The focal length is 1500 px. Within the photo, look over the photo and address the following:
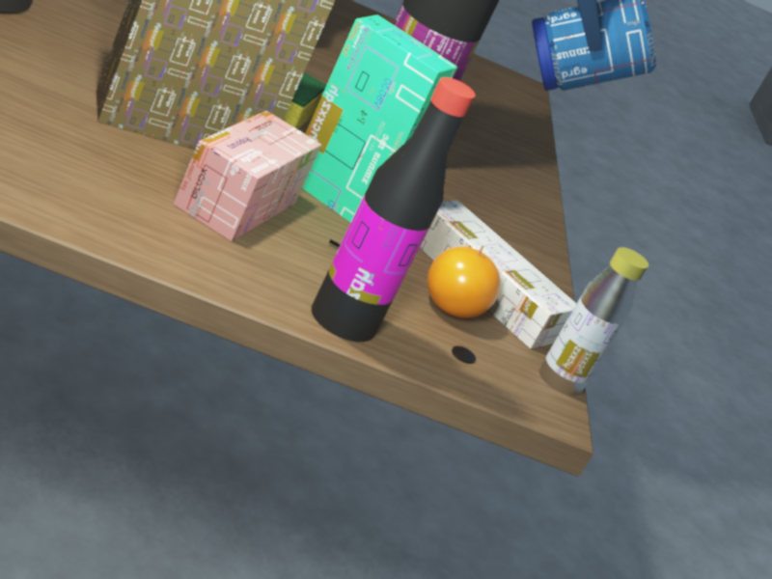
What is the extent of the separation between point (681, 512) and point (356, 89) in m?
1.378

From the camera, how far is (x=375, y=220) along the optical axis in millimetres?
1196

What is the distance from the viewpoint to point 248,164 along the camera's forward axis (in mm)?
1284

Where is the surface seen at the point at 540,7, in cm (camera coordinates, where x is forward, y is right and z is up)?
(466.5, 48.3, 88.0)

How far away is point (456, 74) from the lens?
1533 mm

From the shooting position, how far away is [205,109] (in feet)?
4.580

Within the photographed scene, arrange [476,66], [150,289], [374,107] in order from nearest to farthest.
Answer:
[150,289] < [374,107] < [476,66]

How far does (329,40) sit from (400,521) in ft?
2.461

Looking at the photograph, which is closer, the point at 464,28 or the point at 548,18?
the point at 464,28

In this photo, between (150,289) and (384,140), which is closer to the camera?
(150,289)

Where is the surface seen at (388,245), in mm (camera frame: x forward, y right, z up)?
(1201, 2, 35)

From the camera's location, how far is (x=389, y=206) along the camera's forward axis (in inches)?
46.72

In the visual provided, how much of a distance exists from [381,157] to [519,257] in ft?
0.534

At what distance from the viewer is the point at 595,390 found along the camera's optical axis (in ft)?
9.052

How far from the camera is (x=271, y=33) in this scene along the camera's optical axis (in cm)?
136.5

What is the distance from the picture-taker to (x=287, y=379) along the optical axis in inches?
93.19

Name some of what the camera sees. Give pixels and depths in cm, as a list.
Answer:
- bottle [593, 323]: 128.9 cm

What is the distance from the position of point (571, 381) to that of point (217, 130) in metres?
0.408
